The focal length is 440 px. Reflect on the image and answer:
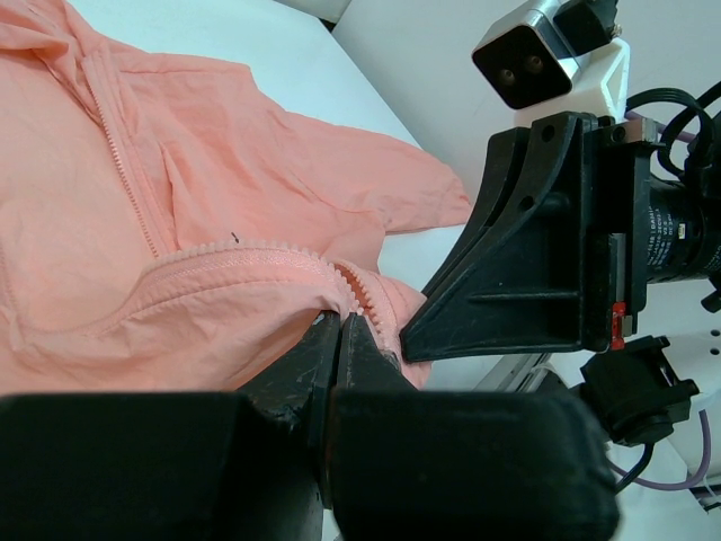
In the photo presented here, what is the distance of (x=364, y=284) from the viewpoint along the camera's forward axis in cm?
15.9

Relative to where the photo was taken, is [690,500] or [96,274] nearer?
[96,274]

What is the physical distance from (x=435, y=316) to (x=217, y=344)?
3.25 inches

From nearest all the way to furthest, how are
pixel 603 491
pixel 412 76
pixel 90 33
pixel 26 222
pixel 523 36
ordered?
1. pixel 603 491
2. pixel 523 36
3. pixel 26 222
4. pixel 90 33
5. pixel 412 76

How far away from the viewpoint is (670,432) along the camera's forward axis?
1.293 feet

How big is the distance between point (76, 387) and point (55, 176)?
0.570 feet

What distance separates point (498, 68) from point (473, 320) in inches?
5.12

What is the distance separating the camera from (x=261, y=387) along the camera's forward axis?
0.277 ft

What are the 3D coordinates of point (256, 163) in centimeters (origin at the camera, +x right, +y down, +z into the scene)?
(-10.1, -10.8, 43.1)

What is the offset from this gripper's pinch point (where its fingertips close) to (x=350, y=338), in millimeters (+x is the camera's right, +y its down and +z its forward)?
(4, 0, -33)

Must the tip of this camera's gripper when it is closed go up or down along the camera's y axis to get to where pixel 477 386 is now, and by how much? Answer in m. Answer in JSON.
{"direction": "down", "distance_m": 0.103}

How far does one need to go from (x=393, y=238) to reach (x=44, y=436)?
0.514m

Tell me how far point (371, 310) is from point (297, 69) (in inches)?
24.04

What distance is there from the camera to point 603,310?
18.0cm

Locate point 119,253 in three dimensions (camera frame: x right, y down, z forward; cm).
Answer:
(-15.8, -1.4, 28.9)

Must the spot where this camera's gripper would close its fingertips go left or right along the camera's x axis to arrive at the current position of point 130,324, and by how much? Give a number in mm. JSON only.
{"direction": "left", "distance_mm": 70}

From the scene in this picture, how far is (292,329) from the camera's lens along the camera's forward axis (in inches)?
5.32

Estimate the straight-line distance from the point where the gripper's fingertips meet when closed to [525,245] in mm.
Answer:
87

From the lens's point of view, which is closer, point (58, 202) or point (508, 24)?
point (508, 24)

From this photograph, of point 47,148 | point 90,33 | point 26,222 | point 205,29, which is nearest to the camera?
point 26,222

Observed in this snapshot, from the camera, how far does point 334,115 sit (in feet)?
2.122

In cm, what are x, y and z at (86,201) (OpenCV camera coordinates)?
(-18.7, -5.0, 29.8)

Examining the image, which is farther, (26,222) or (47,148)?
(47,148)

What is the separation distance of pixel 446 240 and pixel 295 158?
0.826 ft

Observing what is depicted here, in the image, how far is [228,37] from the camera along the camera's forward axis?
0.589 m

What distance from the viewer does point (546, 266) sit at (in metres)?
0.188

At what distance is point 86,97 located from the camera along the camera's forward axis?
0.345 meters
